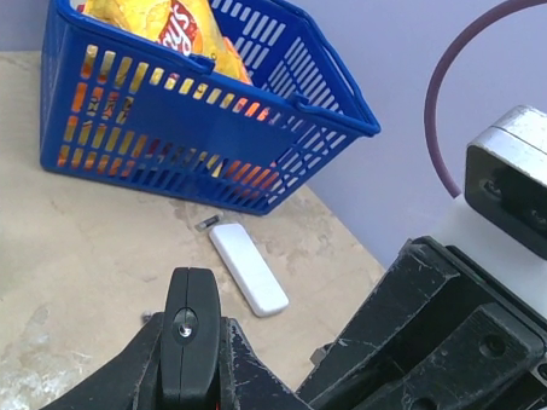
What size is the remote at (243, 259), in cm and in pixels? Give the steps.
Physical size ≈ 13.4 cm
Endpoints: (223, 225), (276, 314)
Size in the image = √((276 − 223)² + (314 − 225)²) = 104 px
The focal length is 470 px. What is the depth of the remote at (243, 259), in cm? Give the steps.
Distance = focal length × physical size / size in the image = 470 × 13.4 / 104 = 60.6 cm
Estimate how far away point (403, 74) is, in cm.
70.8
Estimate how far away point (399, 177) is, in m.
0.760
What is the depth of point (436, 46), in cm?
66.9
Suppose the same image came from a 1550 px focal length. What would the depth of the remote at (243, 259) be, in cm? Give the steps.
Distance = focal length × physical size / size in the image = 1550 × 13.4 / 104 = 199.7 cm
